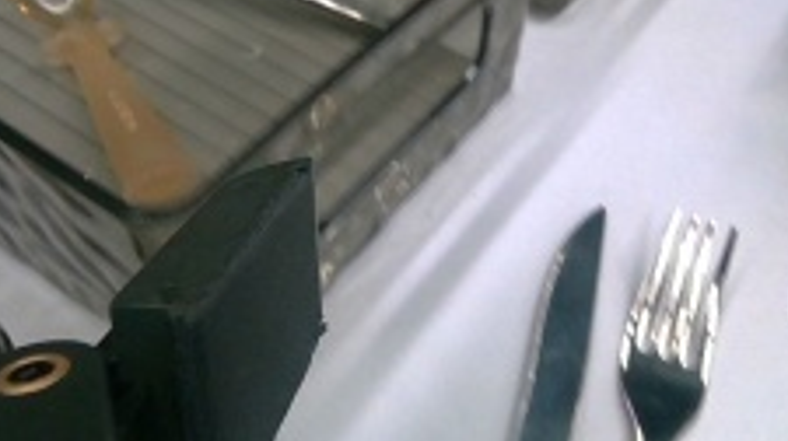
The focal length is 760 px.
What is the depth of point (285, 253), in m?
0.087
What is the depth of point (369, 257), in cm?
22.4
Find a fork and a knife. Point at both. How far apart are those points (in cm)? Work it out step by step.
Fork: at (674, 309), depth ≈ 22.6 cm
Knife: at (558, 344), depth ≈ 21.0 cm
Difference across the image ≈ 3.6 cm
Depth difference = 22.6 - 21.0 = 1.6 cm
Total distance = √(difference across the image² + depth difference²) = √(3.6² + 1.6²) = 3.9 cm
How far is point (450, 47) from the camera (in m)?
0.228
